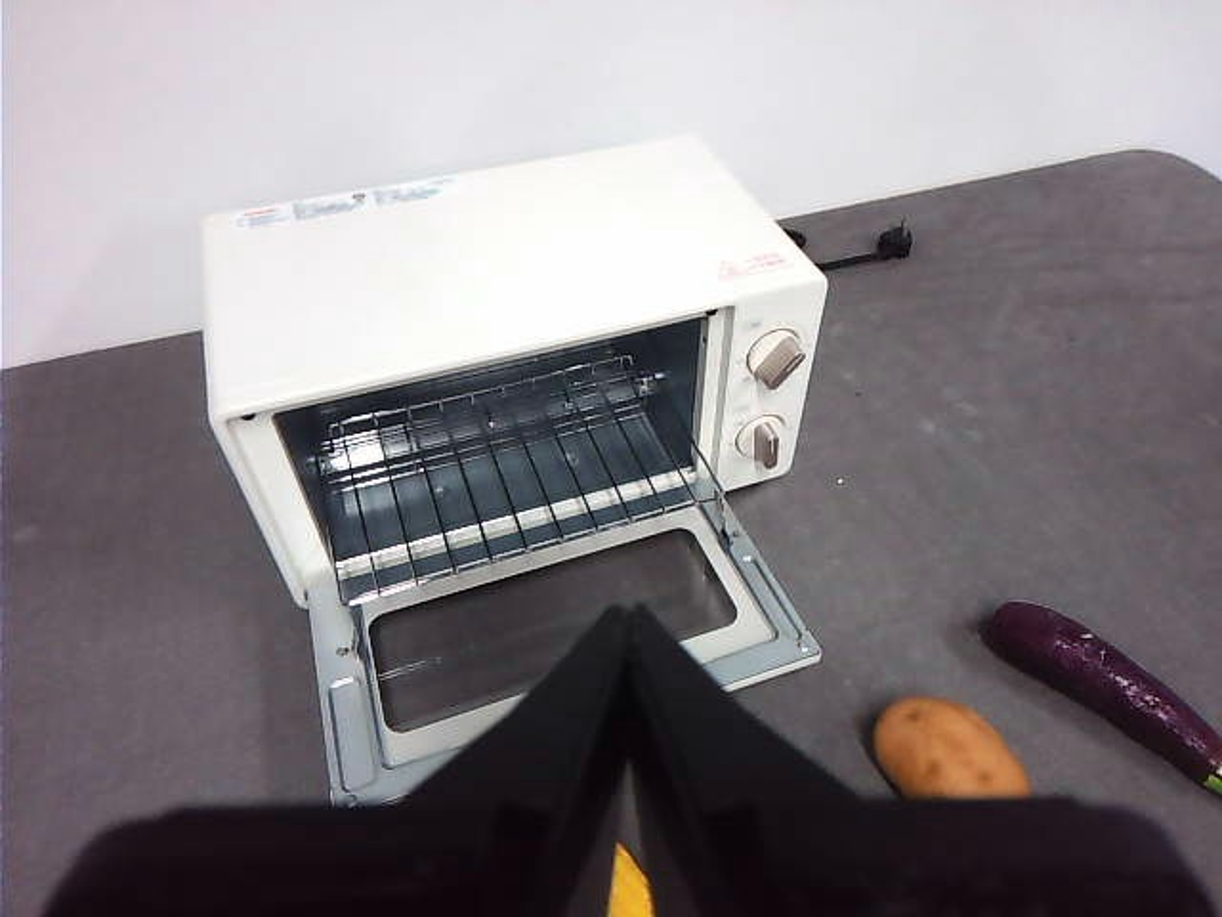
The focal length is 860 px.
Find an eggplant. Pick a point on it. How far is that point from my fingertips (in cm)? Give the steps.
Where the fingertips would meet: at (632, 667), depth ≈ 12.3 cm
Eggplant: at (1106, 669), depth ≈ 52.8 cm
Forward = object depth - fingertip depth = 52.8 - 12.3 = 40.5 cm
Right of the fingertips ≈ 29.0 cm
Down from the fingertips ≈ 9.8 cm
Distance = √(forward² + right² + down²) = √(40.5² + 29.0² + 9.8²) = 50.8 cm
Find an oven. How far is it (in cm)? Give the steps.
Location: (495, 230)
Opposite edges: (253, 515), (801, 426)
Size in pixels = √((801 - 253)² + (515 - 426)²) = 555 px
Actual size ≈ 36.0 cm
Distance = focal length · actual size / size in pixels = 860 · 36.0 / 555 = 55.8 cm
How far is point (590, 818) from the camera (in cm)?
9.3
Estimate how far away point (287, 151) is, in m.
0.734
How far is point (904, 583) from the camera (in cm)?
61.6
